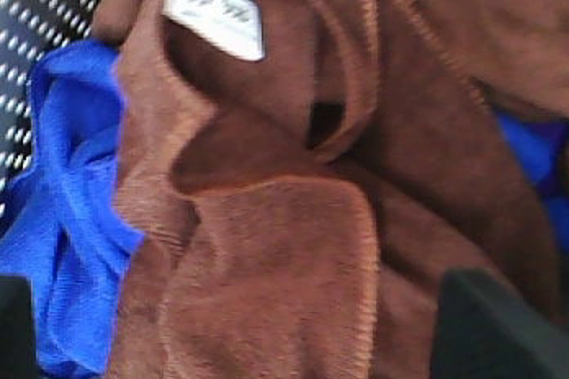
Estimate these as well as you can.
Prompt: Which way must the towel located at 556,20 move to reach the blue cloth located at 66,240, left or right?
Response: left

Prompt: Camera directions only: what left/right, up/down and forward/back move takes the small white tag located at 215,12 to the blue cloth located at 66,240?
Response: 5.6 cm to the left, 7.8 cm down and 5.0 cm forward

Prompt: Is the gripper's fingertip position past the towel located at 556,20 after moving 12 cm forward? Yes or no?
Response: no

